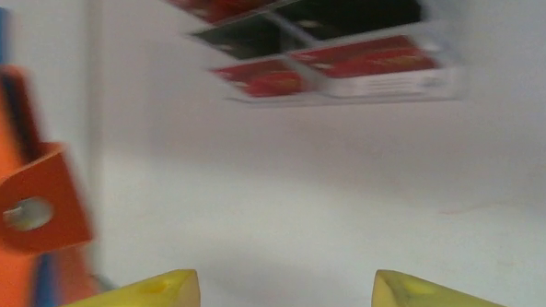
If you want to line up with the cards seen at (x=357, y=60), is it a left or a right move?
Right, that's it.
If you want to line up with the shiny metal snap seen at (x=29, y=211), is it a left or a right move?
Left, that's it.
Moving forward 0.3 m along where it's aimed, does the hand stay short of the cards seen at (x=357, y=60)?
No.
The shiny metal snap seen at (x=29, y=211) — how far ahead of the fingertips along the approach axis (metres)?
0.023 m.
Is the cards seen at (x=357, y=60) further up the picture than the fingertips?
Yes.
